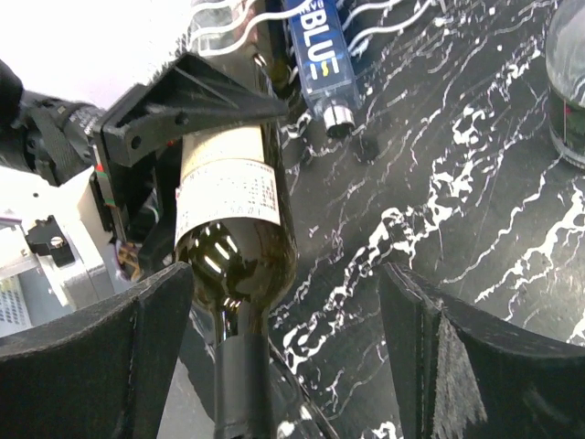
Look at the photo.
Operator: Someone meant to say 'the left one' of the wine bottle @ column 235, row 246 and the blue bottle @ column 330, row 91, as the camera sees them, but said 'the right one' by mistake. Which did they intend, the wine bottle @ column 235, row 246 or the blue bottle @ column 330, row 91?
Robot: The wine bottle.
Operator: If the gripper always grabs whichever remaining object is closest to the camera, would it grab the blue bottle @ column 330, row 91 later than the wine bottle @ column 235, row 246?
Robot: Yes.
Operator: Taking horizontal pixel position as a number rising toward the right, does the wine bottle @ column 235, row 246 score lower than the blue bottle @ column 330, row 91?
Robot: Yes.
Operator: Is the claim 'the wine bottle @ column 235, row 246 is nearer the camera than the blue bottle @ column 330, row 91' false?
Robot: No.
